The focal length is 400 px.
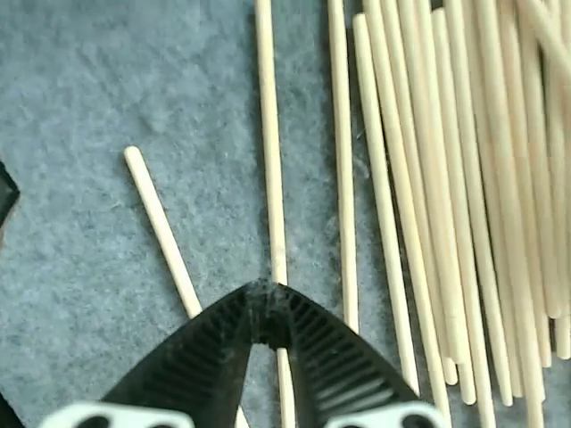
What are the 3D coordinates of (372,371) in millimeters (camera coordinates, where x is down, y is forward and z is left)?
(34, 88, -17)

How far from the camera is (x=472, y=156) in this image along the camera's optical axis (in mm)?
151

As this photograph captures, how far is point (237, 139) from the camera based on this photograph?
150 millimetres

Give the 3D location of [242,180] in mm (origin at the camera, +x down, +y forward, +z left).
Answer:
(-13, 153, 20)

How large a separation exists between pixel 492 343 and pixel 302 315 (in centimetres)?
10.0

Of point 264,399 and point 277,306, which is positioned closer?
point 277,306

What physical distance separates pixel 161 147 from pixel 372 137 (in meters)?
0.079

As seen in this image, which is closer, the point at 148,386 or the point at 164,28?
the point at 148,386

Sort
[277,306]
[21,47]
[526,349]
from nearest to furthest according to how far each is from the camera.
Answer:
[277,306]
[21,47]
[526,349]

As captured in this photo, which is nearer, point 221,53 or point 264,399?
point 221,53

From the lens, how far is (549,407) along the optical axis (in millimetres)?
175

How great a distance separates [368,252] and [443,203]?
0.112 feet

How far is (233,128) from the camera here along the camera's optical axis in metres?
0.149

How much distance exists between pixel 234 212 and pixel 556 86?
5.01 inches

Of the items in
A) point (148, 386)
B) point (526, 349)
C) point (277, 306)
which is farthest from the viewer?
point (526, 349)

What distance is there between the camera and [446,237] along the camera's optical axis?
0.507 ft

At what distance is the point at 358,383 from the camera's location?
0.085 metres

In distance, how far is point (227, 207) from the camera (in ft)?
0.507

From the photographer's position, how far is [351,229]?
0.507 feet

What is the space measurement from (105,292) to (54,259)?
2.3cm

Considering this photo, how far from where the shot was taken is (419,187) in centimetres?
15.3

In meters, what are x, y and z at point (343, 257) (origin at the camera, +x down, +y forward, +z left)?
(0.017, 0.157, -0.019)

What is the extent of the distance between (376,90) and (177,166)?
79 mm
